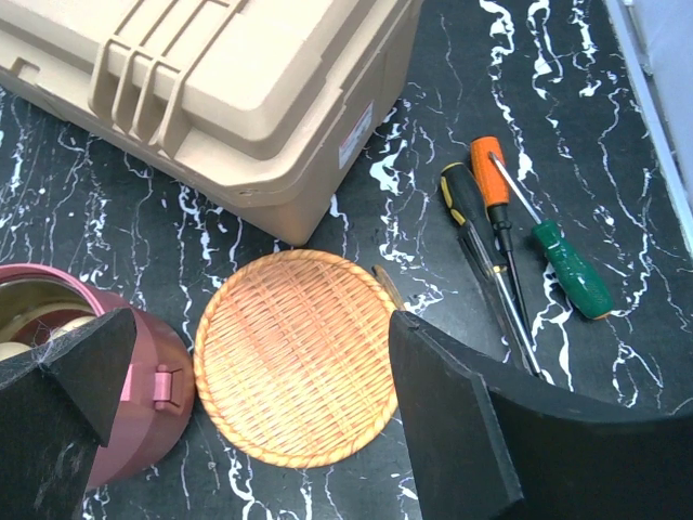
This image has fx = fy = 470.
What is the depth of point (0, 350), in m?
0.303
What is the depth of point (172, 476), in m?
0.399
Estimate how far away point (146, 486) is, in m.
0.400
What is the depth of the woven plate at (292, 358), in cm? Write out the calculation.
Actual size ≈ 17.7 cm
Edge pixels: (293, 250), (296, 467)
Size in the image = √((296 - 293)² + (467 - 250)²) = 217 px
Depth = focal length × actual size / size in the image = 470 × 17.7 / 217 = 38.3 cm
